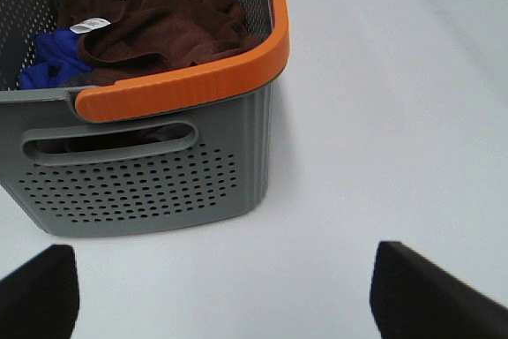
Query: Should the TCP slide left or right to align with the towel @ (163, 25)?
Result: I'd say left.
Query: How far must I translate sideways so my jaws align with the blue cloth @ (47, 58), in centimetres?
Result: My estimate is 19 cm left.
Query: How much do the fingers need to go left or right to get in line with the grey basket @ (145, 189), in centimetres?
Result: Estimate: 6 cm left.
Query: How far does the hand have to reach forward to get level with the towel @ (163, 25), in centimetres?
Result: I'd say 39 cm.
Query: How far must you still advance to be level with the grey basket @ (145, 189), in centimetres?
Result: 22 cm in the pointing direction.
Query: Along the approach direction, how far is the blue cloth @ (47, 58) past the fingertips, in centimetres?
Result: Looks like 38 cm.
